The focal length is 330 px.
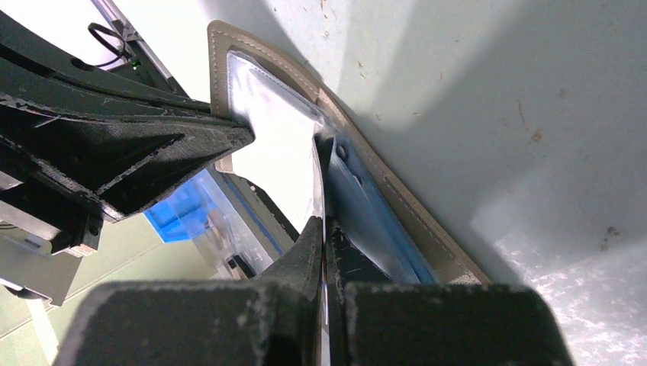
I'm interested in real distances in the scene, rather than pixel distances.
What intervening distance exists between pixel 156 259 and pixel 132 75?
1517mm

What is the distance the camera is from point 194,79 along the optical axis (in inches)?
10.88

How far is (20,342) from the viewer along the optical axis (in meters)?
1.425

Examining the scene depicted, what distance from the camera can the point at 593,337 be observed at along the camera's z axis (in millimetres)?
86

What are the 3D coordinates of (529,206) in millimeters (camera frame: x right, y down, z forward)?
(51, 5, 81)

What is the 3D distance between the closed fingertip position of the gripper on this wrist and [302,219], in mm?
72

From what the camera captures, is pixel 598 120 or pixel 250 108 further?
pixel 250 108

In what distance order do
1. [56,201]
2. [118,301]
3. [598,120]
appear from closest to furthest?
[118,301] < [598,120] < [56,201]

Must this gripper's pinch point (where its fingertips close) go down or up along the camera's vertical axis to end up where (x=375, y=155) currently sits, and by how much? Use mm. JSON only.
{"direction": "up", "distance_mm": 27}

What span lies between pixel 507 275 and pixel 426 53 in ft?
0.230

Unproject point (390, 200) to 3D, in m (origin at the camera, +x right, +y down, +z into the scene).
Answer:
(0.024, 0.006, 0.120)

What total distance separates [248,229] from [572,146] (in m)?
0.391

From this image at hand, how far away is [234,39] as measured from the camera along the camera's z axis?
0.140 metres

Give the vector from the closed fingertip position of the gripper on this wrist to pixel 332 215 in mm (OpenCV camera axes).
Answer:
(3, -3, 4)

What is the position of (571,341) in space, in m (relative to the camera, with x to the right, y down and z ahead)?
(0.070, 0.045, 0.092)

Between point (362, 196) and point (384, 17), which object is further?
point (362, 196)

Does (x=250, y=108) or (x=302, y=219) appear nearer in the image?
(x=250, y=108)

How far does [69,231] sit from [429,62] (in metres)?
0.172

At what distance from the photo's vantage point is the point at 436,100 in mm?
88

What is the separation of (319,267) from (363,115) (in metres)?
0.056

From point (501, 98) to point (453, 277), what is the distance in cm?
6.3

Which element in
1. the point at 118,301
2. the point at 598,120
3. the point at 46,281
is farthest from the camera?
the point at 46,281

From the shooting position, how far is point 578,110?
0.204 ft

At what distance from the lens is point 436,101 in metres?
0.088

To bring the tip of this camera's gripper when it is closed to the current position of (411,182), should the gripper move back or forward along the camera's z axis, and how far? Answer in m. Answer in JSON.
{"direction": "back", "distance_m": 0.035}

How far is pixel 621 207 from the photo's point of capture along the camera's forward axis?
0.065m

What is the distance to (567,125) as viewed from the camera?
6.5 cm
